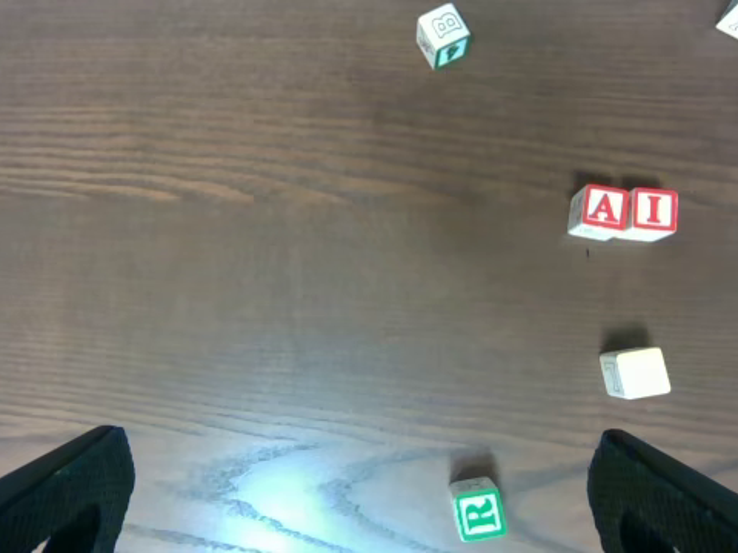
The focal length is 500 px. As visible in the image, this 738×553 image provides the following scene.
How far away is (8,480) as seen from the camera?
6.9 centimetres

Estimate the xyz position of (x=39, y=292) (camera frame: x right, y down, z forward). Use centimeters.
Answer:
(-26.1, 1.3, 38.6)

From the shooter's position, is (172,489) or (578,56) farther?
(578,56)

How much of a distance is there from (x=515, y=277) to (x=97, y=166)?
344 millimetres

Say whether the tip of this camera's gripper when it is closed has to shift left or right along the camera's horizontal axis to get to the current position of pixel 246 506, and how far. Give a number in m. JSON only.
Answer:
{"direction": "left", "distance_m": 0.085}

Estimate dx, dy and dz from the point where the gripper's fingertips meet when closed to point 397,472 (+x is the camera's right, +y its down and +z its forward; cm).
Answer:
(2.4, 10.6, 26.2)

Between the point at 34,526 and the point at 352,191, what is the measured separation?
1.111 ft

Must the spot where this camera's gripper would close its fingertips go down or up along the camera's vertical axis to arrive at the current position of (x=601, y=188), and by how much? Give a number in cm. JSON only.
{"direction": "up", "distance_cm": 9.5}

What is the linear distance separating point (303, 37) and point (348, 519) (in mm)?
378

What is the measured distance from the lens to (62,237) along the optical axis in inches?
15.45

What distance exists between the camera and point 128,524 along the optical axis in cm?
35.8

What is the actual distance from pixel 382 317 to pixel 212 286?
0.433 ft

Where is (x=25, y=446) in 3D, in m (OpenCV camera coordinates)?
(-0.261, 0.129, 0.369)

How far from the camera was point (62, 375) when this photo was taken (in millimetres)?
376

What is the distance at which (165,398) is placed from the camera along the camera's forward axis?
37.1cm

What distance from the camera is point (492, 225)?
0.38m

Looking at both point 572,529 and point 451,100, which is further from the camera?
point 451,100

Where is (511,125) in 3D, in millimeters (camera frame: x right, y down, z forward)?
(111, -119, 393)

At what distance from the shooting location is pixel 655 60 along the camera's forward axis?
0.40 m

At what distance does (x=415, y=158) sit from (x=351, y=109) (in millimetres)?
66

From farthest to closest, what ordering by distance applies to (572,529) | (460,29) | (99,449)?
(460,29) > (572,529) > (99,449)

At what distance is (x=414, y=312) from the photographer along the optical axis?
0.37 metres

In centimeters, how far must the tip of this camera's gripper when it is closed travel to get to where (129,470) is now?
4.4

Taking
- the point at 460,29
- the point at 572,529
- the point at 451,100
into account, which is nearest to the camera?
the point at 572,529

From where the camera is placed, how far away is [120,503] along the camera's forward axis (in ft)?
0.30

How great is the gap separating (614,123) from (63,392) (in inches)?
18.59

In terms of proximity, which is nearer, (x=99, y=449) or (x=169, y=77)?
(x=99, y=449)
